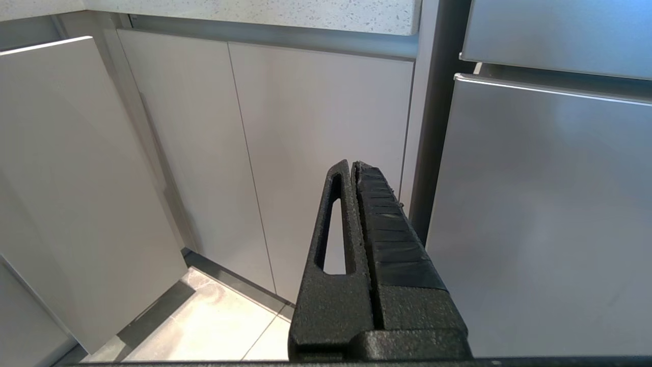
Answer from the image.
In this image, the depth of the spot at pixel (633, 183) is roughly 25.5 cm.
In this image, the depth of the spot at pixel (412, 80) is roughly 40.2 cm.
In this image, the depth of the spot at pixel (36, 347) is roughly 72.8 cm.
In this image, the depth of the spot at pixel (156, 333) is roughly 88.3 cm.
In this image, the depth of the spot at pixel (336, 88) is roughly 45.7 cm.
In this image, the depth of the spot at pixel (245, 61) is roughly 51.3 cm.
